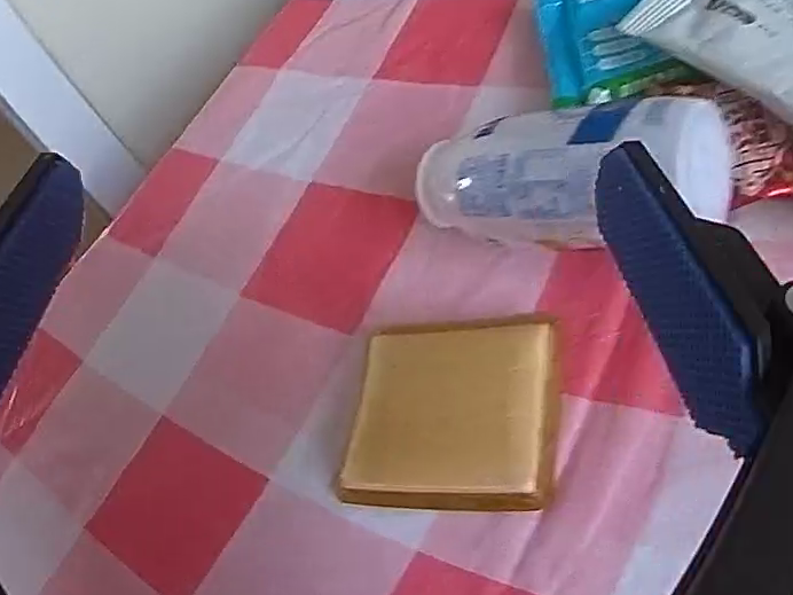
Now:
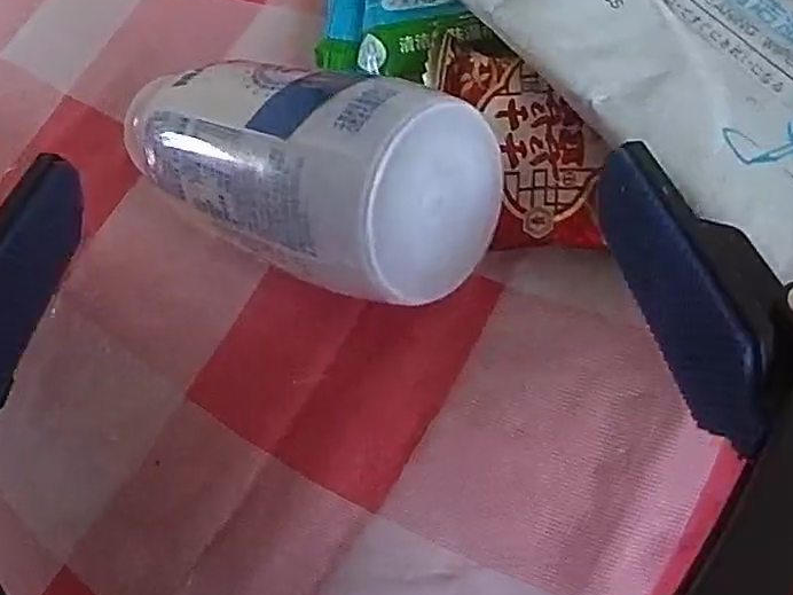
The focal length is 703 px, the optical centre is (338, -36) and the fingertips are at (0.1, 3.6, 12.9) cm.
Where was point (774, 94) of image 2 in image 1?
out of view
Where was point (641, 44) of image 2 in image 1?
out of view
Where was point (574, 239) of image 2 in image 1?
[775, 192]
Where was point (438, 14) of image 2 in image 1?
[644, 65]
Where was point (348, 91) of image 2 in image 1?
[638, 106]
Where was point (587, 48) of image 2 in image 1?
[765, 64]
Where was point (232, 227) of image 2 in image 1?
[559, 221]
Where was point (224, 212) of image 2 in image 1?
[553, 210]
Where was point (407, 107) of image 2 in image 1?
[683, 106]
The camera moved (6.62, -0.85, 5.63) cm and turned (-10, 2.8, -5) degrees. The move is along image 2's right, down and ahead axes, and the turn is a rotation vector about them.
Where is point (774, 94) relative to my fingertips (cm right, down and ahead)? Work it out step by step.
Same point in image 1: out of view, so can't triangulate
Depth by eye ≈ 11.4 cm
Right of the camera ≈ 8.3 cm
Down from the camera ≈ 2.5 cm
Offset = (right, down, depth) − fingertips = (8.3, 2.5, 11.4) − (0.1, 3.6, 12.9) = (8.2, -1.1, -1.5) cm
If I closed now, would that point be between the fingertips? no
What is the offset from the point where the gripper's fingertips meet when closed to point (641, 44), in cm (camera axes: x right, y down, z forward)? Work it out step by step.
Same point in image 1: out of view, so can't triangulate
Depth by eye ≈ 13.1 cm
Right of the camera ≈ 6.1 cm
Down from the camera ≈ 1.6 cm
Offset = (right, down, depth) − fingertips = (6.1, 1.6, 13.1) − (0.1, 3.6, 12.9) = (6.0, -2.0, 0.2) cm
If I closed now, would that point be between the fingertips? no
